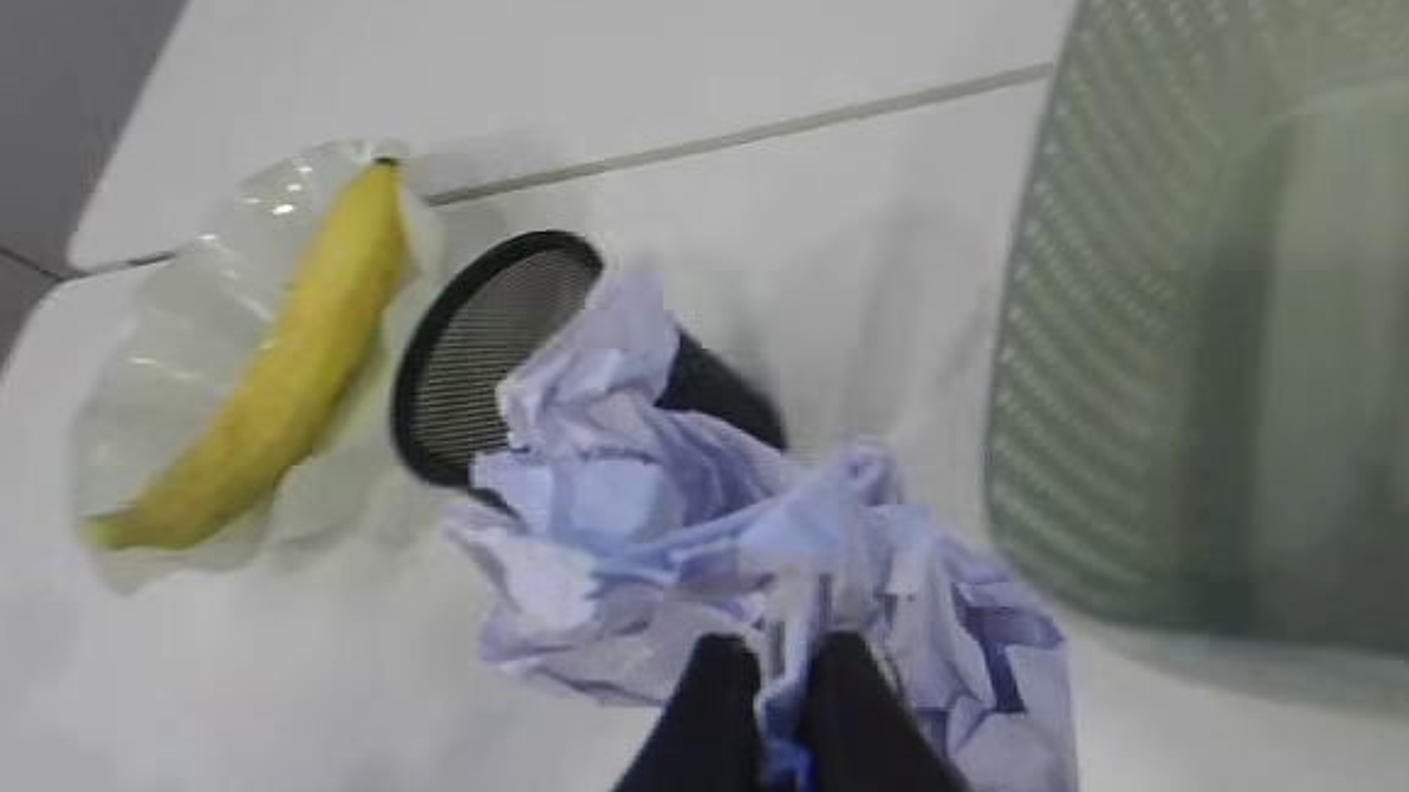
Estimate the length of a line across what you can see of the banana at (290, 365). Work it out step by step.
Physical size ~ 17.3 cm
Endpoints: (151, 547), (403, 218)
Size in pixels = sqrt((403 - 151)**2 + (547 - 218)**2) = 414 px
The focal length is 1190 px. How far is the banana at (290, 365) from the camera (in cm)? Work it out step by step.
Depth = focal length * physical size / size in pixels = 1190 * 17.3 / 414 = 49.7 cm
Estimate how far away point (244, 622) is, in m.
0.531
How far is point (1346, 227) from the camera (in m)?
0.334
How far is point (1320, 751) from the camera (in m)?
0.287
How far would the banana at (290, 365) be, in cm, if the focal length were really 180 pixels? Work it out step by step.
Depth = focal length * physical size / size in pixels = 180 * 17.3 / 414 = 7.5 cm
